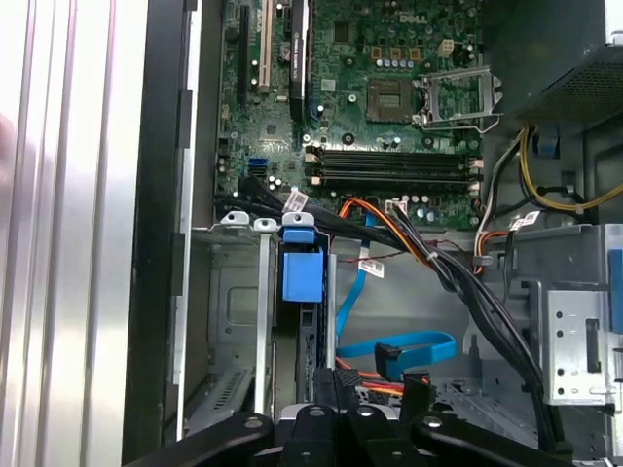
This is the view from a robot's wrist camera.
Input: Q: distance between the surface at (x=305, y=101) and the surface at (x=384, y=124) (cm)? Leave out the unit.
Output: 9.5
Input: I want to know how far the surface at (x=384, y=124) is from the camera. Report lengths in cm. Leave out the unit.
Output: 36.1
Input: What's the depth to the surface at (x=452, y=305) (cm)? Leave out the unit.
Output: 36.8
